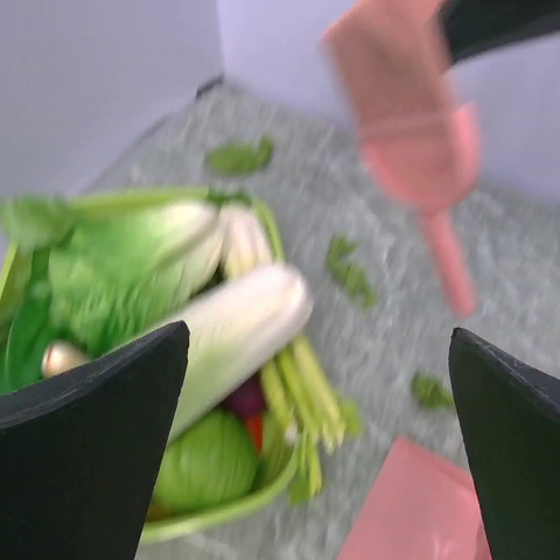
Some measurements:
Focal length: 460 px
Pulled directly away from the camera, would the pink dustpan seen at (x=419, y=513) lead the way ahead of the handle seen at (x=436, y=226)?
yes
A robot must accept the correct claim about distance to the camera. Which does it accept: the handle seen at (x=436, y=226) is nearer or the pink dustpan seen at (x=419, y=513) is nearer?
the handle is nearer
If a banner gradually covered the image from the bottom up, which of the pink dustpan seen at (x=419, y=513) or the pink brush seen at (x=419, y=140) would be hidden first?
the pink dustpan
